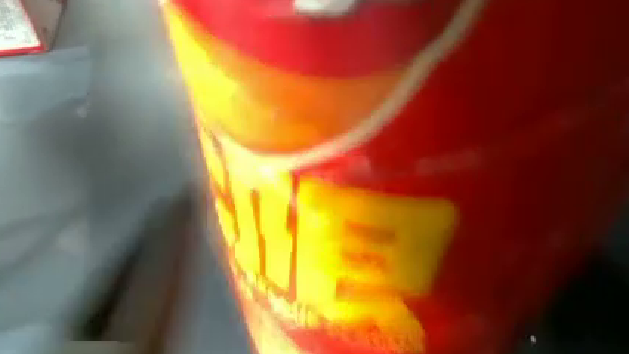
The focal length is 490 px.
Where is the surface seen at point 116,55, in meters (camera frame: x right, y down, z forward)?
(-0.126, -0.077, 0.315)

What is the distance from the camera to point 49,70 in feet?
1.005

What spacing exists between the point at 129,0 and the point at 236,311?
263 mm

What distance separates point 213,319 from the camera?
198 millimetres

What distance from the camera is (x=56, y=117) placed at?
27.8 cm

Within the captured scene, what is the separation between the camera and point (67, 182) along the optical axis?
0.247m

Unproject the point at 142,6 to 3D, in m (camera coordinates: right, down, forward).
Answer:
(-0.122, -0.121, 0.354)

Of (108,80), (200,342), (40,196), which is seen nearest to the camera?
(200,342)

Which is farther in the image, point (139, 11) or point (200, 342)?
point (139, 11)

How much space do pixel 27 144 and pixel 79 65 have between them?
0.225ft

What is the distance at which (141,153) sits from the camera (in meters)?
0.259

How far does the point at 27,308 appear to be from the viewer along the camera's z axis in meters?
0.201

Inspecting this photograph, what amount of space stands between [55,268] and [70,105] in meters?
0.111

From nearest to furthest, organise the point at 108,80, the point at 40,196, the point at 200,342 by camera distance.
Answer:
the point at 200,342, the point at 40,196, the point at 108,80

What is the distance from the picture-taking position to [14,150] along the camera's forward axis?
262mm

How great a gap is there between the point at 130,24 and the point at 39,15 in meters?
0.055

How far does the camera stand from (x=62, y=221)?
231 millimetres

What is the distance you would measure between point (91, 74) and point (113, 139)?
6.3 cm

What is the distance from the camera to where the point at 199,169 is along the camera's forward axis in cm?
24.8

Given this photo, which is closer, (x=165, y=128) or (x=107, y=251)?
(x=107, y=251)

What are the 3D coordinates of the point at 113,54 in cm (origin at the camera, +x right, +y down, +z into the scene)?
(-12.9, -7.8, 31.7)

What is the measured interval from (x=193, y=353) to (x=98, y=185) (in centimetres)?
10.6
